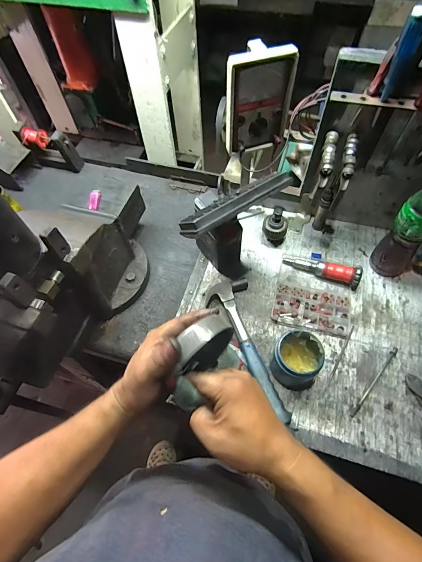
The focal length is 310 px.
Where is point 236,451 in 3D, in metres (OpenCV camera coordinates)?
(0.025, 0.169, 0.302)

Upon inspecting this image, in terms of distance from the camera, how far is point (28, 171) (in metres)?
1.038

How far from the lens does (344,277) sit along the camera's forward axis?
28.61 inches

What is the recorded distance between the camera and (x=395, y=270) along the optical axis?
29.01 inches

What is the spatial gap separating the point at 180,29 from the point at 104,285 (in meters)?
0.817

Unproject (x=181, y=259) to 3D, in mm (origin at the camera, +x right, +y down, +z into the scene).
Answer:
(-82, -59, 854)

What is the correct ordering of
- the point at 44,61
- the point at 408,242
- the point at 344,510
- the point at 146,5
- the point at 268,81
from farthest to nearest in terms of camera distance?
the point at 44,61, the point at 146,5, the point at 408,242, the point at 268,81, the point at 344,510

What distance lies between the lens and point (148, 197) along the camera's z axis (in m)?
0.987

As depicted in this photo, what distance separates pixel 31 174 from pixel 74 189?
0.193 meters

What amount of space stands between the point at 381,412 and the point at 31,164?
1.227 meters

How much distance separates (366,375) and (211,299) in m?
0.369

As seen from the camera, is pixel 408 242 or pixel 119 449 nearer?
pixel 408 242

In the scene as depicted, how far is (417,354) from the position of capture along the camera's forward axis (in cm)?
65.9

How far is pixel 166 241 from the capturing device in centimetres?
88.1

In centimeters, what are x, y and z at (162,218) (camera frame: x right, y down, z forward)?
(-15.0, -19.4, 94.9)

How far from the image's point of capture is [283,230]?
78.4cm

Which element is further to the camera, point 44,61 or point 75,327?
point 44,61

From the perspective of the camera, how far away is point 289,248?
0.815m

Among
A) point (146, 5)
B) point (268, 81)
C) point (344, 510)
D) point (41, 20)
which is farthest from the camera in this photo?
point (41, 20)

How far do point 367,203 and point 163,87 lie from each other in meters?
0.655

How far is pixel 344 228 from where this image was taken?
840 mm

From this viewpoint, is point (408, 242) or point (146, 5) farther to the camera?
point (146, 5)

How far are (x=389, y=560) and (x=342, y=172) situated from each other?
0.564 meters
